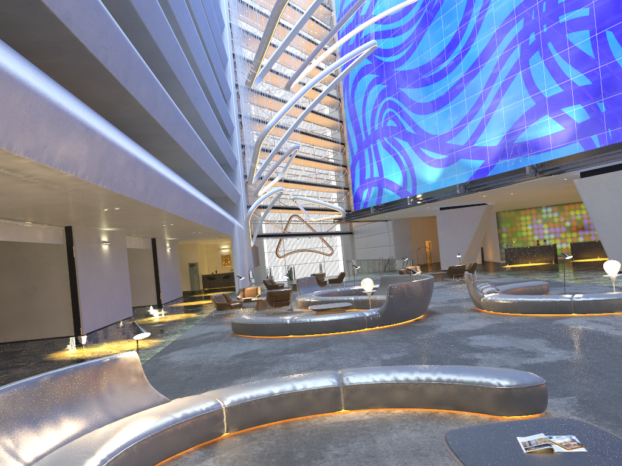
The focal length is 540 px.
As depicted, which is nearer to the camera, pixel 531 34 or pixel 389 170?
pixel 531 34

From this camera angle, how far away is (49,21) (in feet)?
33.6

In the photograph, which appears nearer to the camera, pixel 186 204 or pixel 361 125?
pixel 186 204

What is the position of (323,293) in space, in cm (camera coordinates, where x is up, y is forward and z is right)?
(-160, 2018, 47)

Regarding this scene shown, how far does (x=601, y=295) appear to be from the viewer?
11.4 m

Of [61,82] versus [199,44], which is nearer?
[61,82]

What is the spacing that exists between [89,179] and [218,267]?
35.5 meters

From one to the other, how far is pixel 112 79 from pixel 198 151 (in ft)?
26.0

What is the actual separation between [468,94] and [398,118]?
7400mm

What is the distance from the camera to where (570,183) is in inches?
1029

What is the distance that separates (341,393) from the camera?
240 inches

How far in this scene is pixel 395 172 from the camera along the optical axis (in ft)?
120

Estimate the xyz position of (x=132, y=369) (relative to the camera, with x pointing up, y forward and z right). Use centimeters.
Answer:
(-125, 569, -189)

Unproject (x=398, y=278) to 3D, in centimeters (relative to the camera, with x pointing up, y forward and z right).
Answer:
(-81, 1617, 264)

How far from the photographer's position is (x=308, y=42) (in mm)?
57315

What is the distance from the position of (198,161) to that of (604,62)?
644 inches

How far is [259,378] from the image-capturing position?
8374 mm

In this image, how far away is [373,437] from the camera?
529 cm

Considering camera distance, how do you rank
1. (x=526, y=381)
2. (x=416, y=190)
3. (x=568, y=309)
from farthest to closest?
1. (x=416, y=190)
2. (x=568, y=309)
3. (x=526, y=381)

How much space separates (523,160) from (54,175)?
22.0 m

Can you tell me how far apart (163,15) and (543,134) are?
1680 cm

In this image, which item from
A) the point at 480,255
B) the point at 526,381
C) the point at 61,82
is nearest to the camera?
the point at 526,381

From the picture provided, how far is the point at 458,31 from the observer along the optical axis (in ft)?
94.6
